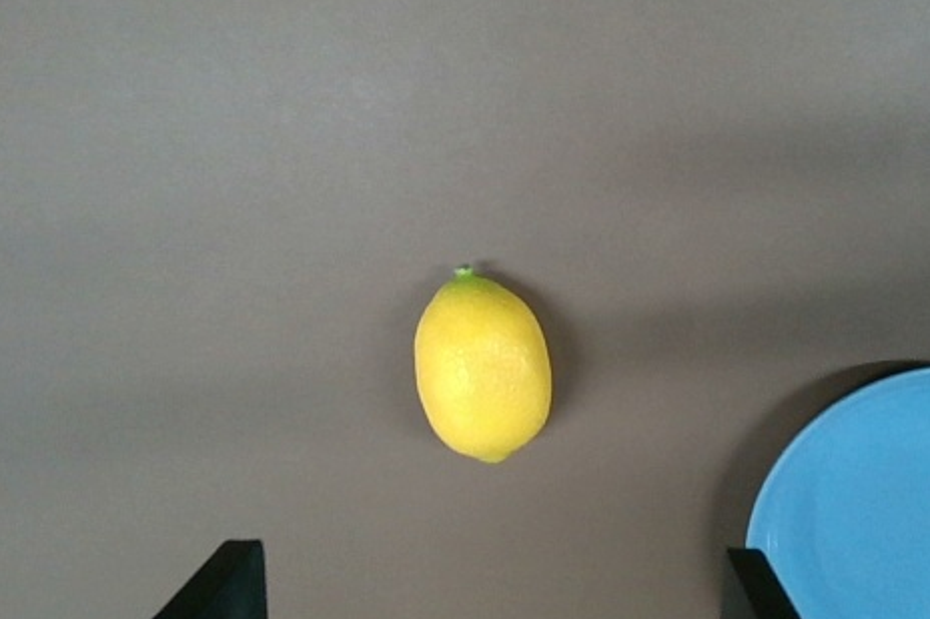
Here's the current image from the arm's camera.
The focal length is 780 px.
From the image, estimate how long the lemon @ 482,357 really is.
0.084 meters, roughly.
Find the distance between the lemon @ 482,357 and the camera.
Roughly 0.342 meters.
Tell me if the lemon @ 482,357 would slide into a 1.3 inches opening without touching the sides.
no
